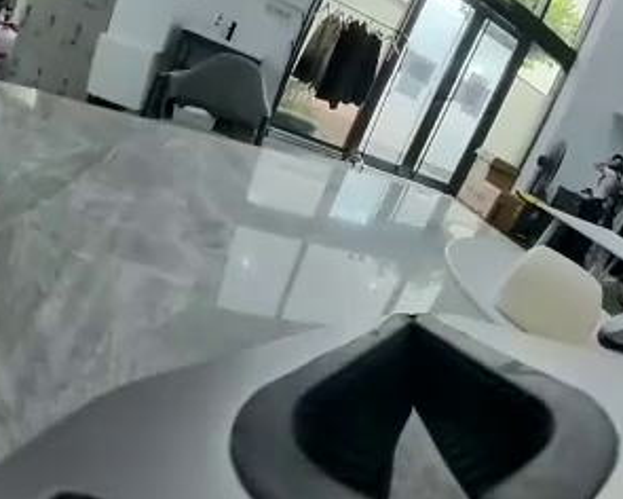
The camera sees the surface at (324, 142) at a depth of 3.579 m.
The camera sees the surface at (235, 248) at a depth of 0.331 m.
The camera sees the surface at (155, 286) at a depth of 0.255 m.
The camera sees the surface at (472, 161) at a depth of 3.771 m.
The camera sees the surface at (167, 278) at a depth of 0.267 m.
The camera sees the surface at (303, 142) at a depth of 3.543 m.
